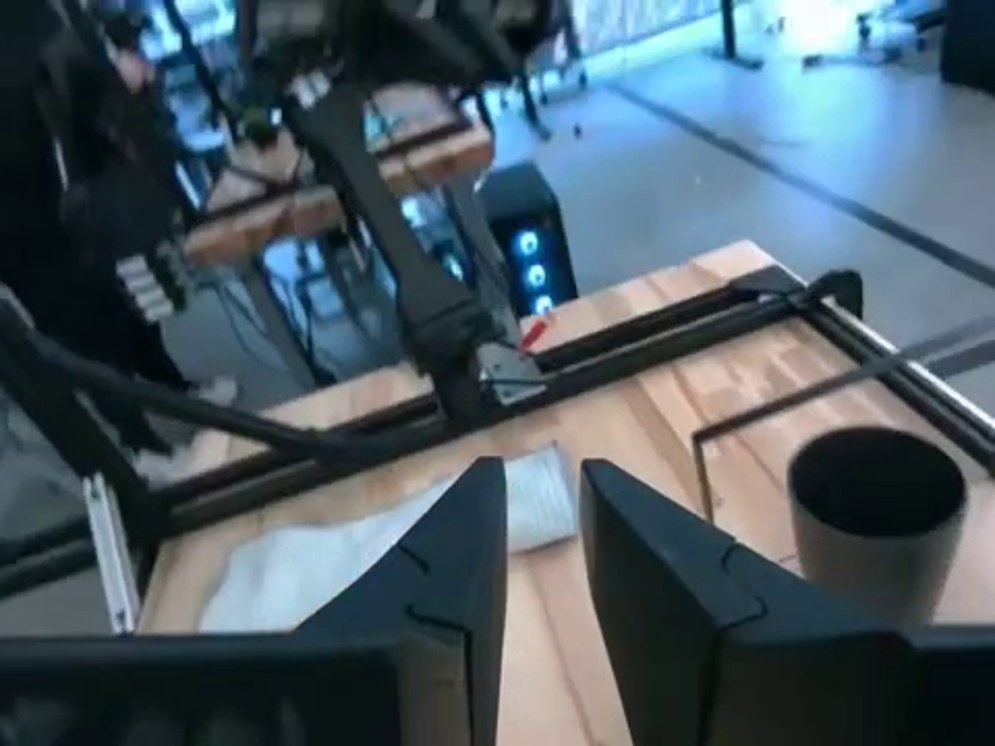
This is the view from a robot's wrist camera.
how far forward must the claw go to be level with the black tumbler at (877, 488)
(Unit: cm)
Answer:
21.6 centimetres from the fingertips.
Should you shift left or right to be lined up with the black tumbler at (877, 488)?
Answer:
It's right for the black tumbler at (877, 488).
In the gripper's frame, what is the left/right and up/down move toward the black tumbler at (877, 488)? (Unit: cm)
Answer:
Go 19.2 centimetres to the right and 12.6 centimetres down.
